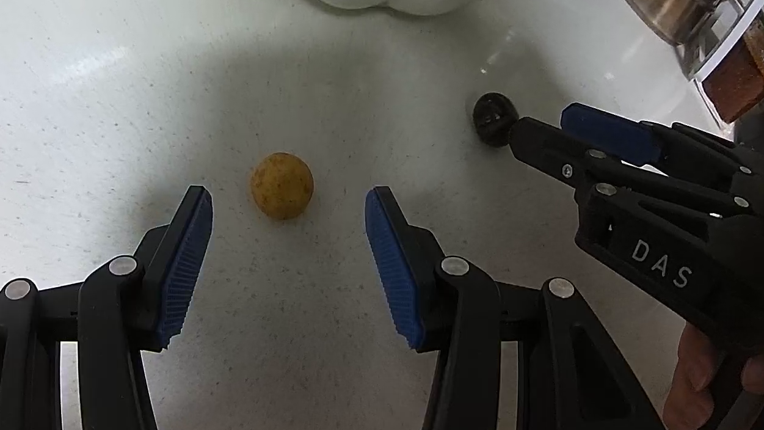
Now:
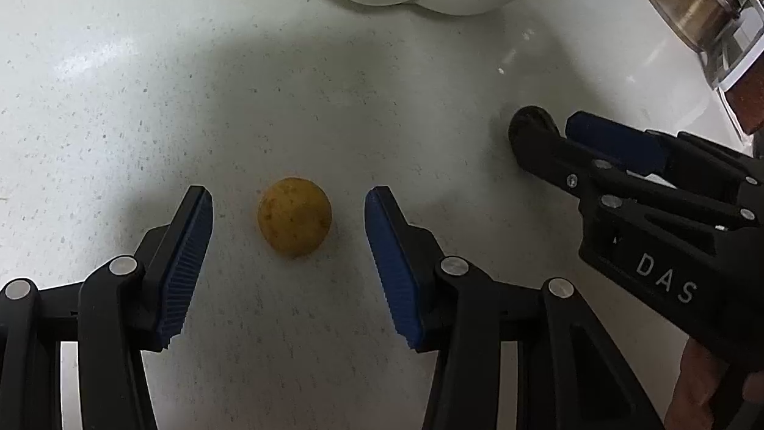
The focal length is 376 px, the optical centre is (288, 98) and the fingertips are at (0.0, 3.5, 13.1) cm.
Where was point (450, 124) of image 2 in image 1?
[421, 112]
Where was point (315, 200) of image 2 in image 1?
[299, 170]
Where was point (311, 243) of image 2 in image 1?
[296, 206]
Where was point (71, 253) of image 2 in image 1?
[82, 236]
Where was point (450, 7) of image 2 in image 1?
[417, 8]
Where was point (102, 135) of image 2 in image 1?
[114, 123]
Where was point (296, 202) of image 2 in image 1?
[283, 171]
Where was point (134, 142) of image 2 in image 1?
[143, 129]
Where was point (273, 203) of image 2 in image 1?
[263, 172]
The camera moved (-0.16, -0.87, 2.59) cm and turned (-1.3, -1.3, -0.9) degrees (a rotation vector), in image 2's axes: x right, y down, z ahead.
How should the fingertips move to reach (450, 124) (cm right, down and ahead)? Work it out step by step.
In image 1: (421, 112)
Lens distortion: too large to triangulate
Depth ≈ 16.7 cm
Right of the camera ≈ 7.7 cm
Down from the camera ≈ 1.2 cm
Offset = (right, down, depth) - fingertips = (7.7, 1.2, 16.7) - (0.0, 3.5, 13.1) = (7.7, -2.3, 3.6) cm
If I closed now, would that point be between the fingertips? no
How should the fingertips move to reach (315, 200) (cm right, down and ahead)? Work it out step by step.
In image 1: (299, 170)
Lens distortion: small
Without the rotation = (299, 170) rotated by (1.3, 1.3, 0.9) degrees = (306, 161)
Disparity in y = 161 - 200 = -39 px
Pixels from centre = 161 - 98 = 63 px
Depth = (focal length × move down - pixels from centre × move ahead) / disparity = (376 × (-0.87) - 63 × 2.59) / (-39) = (-327.12 - 163.17) / (-39) = -490.29 / (-39) = 12.6 cm
Right of the camera = (x - centre x) × depth / focal length = (315 - 288) × 12.6 / 376 = 0.9 cm
Down from the camera = (y - centre y) × depth / focal length = (200 - 98) × 12.6 / 376 = 3.4 cm
Offset = (right, down, depth) - fingertips = (0.9, 3.4, 12.6) - (0.0, 3.5, 13.1) = (0.9, -0.1, -0.5) cm
If I closed now, would that point be between the fingertips? yes
